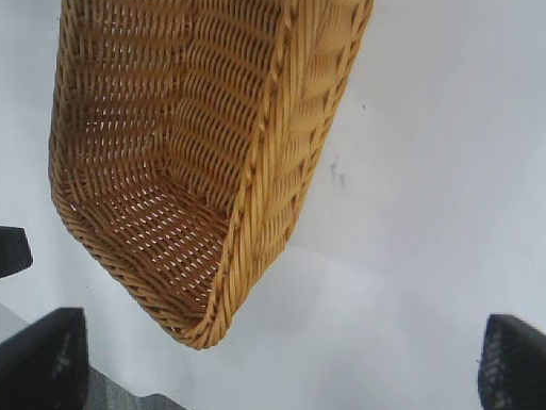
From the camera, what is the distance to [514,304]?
0.861ft

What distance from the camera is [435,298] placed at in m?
0.29

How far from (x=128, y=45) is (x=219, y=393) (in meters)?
0.26

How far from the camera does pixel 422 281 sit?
293 millimetres

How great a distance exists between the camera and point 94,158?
36.7 centimetres

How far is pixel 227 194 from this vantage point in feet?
1.24

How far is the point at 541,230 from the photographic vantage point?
0.25 meters

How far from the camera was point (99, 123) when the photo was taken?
0.36m

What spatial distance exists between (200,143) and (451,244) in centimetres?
18.9

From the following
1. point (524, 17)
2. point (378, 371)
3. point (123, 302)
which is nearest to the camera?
point (524, 17)

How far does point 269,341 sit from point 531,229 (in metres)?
0.19

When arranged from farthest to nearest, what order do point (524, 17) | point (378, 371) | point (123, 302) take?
point (123, 302) → point (378, 371) → point (524, 17)

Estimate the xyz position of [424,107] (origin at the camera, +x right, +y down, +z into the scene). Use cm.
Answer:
(7.7, -5.0, 27.7)

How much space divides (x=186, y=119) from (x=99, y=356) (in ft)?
0.91

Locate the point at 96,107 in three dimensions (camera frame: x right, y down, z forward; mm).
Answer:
(-113, -63, 354)

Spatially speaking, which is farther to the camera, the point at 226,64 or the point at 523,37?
the point at 226,64

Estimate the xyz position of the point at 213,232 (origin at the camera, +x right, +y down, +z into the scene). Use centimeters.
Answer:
(-4.1, 1.9, 37.7)

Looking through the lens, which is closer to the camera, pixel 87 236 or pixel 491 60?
pixel 491 60

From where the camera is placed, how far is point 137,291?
327 millimetres

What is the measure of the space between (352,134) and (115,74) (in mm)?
158

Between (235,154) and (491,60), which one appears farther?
(235,154)

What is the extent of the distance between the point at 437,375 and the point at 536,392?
21.0 cm

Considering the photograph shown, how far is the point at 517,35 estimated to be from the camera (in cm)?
24.5
